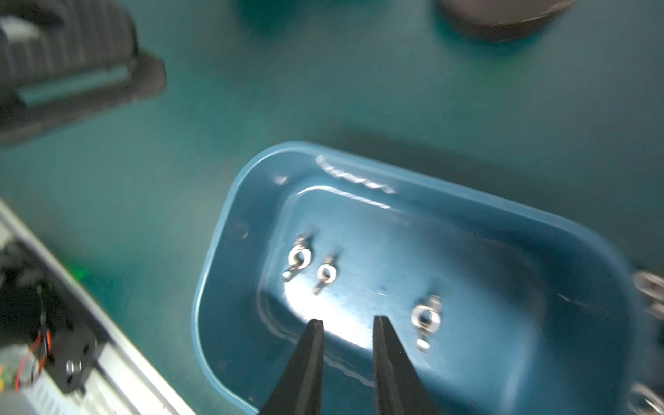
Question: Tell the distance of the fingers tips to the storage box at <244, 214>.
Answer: around 129mm

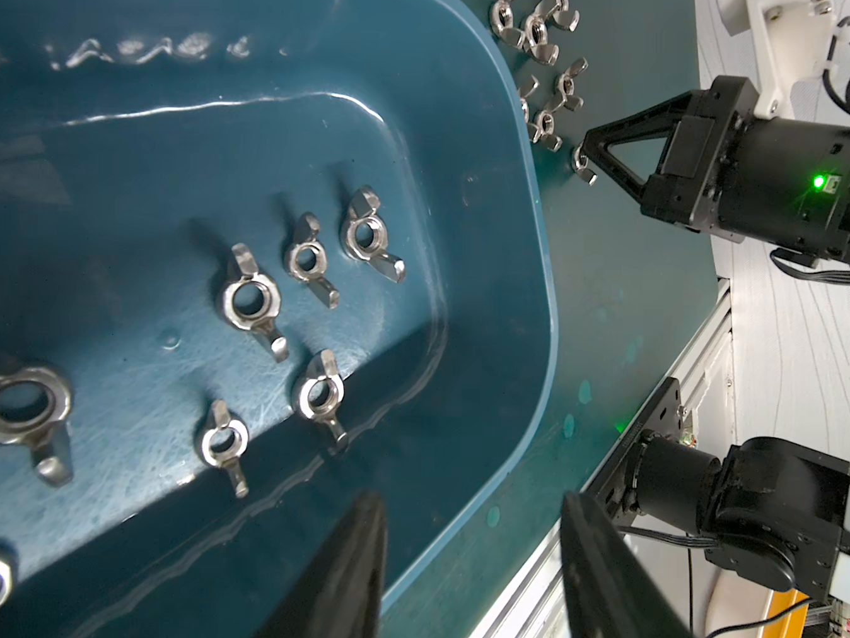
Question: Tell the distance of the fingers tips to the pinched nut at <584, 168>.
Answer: around 251mm

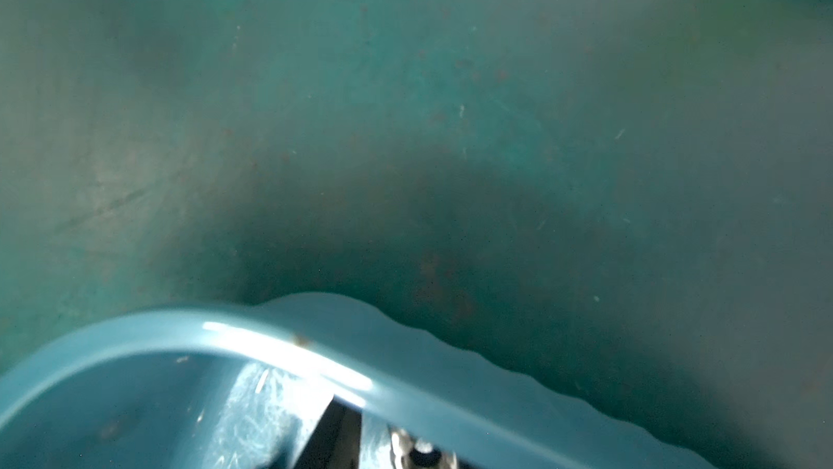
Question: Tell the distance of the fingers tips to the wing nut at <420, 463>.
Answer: around 25mm

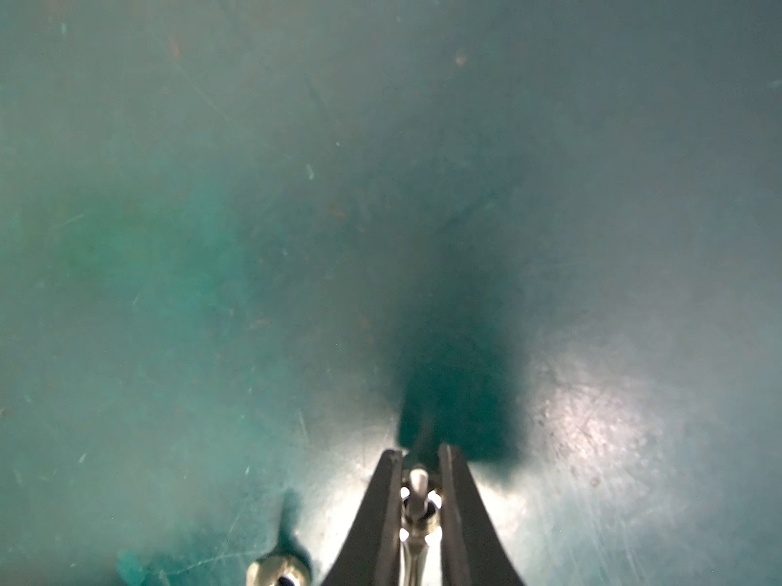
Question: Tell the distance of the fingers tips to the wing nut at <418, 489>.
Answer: around 4mm

